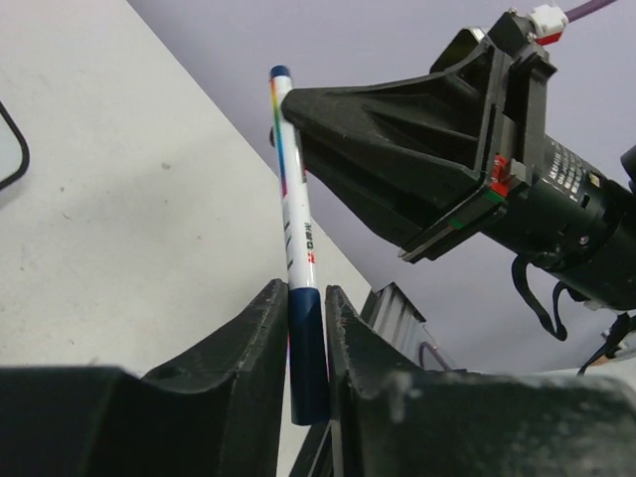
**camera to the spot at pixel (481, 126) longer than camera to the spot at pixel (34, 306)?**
No.

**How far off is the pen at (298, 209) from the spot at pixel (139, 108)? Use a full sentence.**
The real-world distance between the spot at pixel (139, 108) and the pen at (298, 209) is approximately 448 millimetres.

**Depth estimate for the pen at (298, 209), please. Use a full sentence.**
Looking through the camera, the pen at (298, 209) is about 152 millimetres away.

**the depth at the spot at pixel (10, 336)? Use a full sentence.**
The spot at pixel (10, 336) is at a depth of 299 millimetres.

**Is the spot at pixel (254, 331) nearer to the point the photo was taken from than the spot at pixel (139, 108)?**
Yes.

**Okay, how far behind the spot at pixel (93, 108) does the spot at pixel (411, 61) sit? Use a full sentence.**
The camera's distance to the spot at pixel (411, 61) is greater than its distance to the spot at pixel (93, 108) by 113 millimetres.

